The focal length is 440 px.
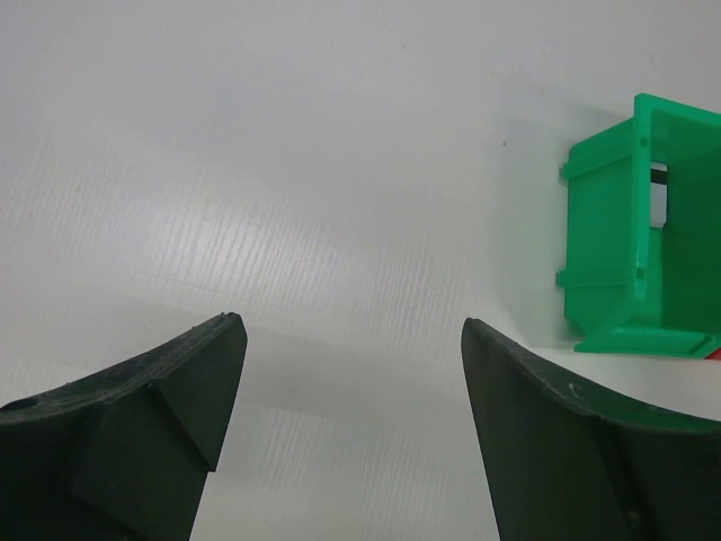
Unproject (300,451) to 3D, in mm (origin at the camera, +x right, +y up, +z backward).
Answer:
(-44, -119, -296)

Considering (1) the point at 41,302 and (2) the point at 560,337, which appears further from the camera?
(2) the point at 560,337

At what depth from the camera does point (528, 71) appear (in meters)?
0.369

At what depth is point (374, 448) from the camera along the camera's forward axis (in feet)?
1.016

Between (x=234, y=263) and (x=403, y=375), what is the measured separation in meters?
0.143

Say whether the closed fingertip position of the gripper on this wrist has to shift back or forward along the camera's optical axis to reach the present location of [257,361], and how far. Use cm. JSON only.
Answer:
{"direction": "forward", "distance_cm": 14.4}

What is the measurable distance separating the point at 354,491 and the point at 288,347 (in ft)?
0.361

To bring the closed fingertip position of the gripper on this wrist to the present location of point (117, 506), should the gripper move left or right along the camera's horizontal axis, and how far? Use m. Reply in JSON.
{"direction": "left", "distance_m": 0.038}

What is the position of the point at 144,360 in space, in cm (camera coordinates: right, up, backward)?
(-5.0, -1.9, -10.0)

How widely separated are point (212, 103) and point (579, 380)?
292 millimetres

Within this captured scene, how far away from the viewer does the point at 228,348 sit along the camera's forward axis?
0.131m

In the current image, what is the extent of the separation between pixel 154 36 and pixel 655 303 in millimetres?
445

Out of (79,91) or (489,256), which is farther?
(489,256)

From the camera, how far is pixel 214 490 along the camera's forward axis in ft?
0.920

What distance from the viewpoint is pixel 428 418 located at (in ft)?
1.055

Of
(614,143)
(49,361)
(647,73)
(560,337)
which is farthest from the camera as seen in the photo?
(647,73)

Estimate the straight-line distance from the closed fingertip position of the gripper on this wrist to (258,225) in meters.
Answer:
0.173

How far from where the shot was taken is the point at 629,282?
0.290m

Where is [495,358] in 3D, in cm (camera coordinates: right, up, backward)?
(3.2, -2.1, -10.9)

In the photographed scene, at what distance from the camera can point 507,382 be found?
3.88 inches

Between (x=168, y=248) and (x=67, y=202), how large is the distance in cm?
6.6

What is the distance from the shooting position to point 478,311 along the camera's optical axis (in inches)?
13.33

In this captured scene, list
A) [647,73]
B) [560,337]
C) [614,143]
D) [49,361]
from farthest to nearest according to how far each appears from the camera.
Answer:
1. [647,73]
2. [560,337]
3. [614,143]
4. [49,361]

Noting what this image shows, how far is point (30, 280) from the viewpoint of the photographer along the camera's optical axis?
26.4 centimetres

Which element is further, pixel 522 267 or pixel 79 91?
pixel 522 267

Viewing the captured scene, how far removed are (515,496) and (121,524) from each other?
7.8 cm

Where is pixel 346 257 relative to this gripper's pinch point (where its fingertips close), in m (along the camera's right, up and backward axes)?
(-0.009, 0.029, -0.166)
